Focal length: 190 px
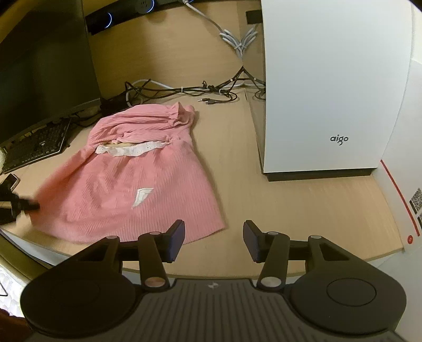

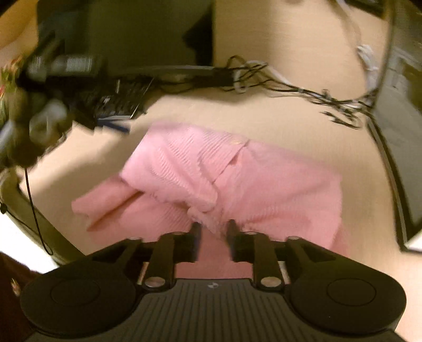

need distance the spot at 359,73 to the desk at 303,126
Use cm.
Somewhere around 25.8 cm.
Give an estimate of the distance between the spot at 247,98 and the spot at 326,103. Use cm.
The distance is about 21.2 cm.
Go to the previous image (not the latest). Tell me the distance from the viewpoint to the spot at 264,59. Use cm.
Depth: 17.7 cm.
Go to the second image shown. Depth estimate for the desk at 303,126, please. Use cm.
About 36.7 cm.
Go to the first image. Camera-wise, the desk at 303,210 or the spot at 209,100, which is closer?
The desk at 303,210 is the nearer one.
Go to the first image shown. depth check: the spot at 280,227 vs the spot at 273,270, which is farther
The spot at 280,227, by depth.
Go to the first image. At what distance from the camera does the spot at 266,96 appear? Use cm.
Maybe 20.3 cm.
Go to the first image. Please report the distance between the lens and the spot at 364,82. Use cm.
Approximately 17.0 cm.
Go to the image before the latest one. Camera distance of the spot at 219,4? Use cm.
Around 40.7 cm.
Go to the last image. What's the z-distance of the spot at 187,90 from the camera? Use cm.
Around 49.8 cm.
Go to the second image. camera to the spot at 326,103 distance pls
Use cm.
The depth is 43.2 cm.
